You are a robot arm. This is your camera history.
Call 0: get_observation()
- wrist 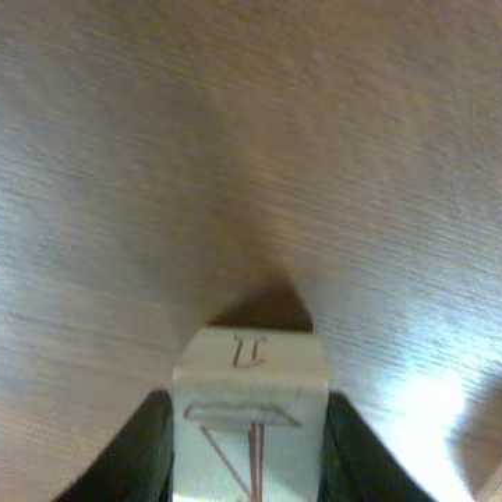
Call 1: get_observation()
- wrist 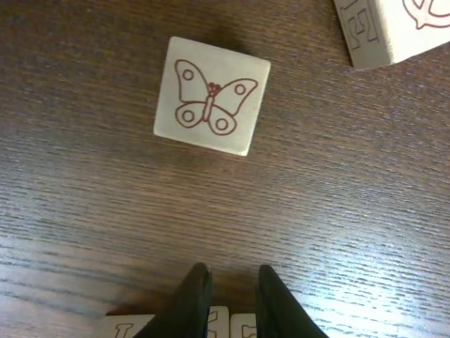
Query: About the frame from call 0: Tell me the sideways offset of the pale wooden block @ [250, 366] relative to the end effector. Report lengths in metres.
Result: right 0.001 meters
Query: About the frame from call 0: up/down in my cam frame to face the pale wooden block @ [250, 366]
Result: up
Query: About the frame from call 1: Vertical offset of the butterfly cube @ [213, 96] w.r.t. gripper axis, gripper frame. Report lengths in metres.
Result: up 0.053 meters
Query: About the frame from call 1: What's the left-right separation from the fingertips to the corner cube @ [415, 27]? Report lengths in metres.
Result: right 0.054 meters
